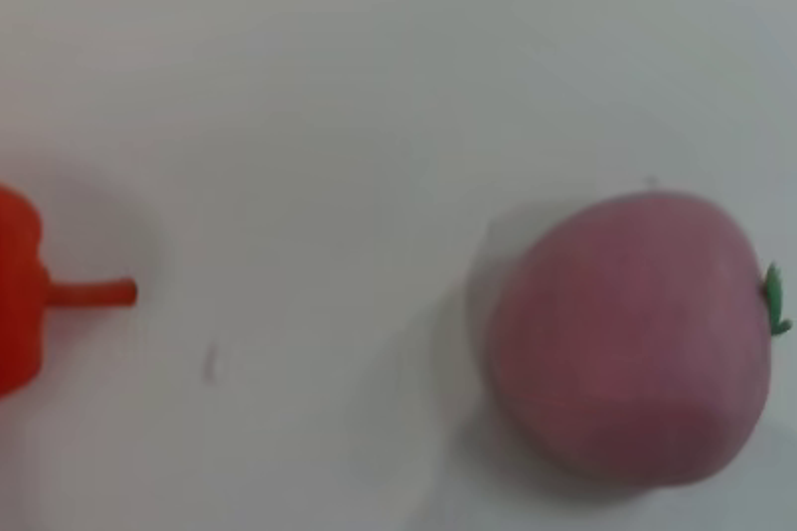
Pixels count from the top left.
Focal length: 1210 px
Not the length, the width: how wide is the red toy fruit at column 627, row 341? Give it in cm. 5.5 centimetres
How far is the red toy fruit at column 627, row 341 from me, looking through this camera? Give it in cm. 22.6 centimetres
